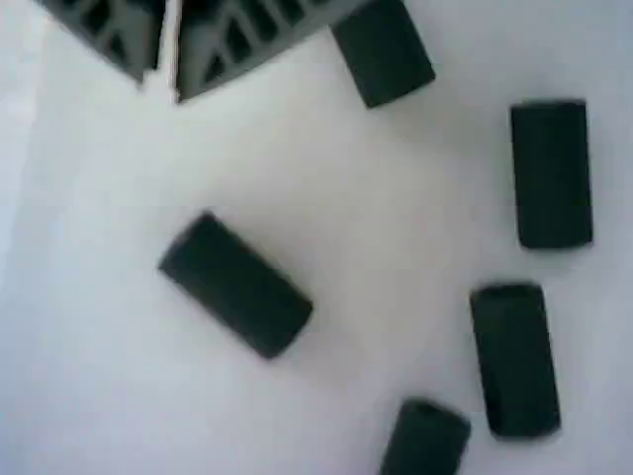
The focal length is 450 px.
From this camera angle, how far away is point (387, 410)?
235 mm

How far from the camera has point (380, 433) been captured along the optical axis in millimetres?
233

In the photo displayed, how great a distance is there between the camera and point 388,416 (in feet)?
0.770

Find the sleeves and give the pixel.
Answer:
(234,285)
